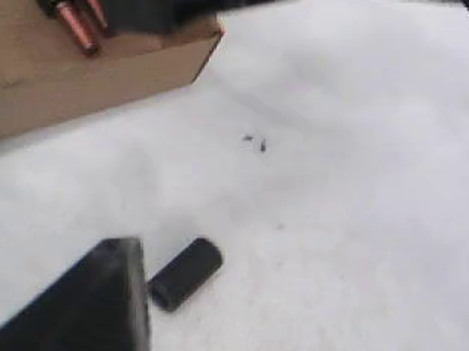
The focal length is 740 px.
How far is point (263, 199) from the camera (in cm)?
38.0
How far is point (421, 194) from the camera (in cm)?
42.7
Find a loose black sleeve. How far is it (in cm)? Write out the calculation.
Position in the image: (184, 274)
Opposite edges: (171, 259), (197, 288)
Size in the image = √((197 - 171)² + (288 - 259)²) = 39 px
True size ≈ 1.7 cm
Distance = focal length · true size / size in the image = 740 · 1.7 / 39 = 32.3 cm
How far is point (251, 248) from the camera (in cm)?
36.3
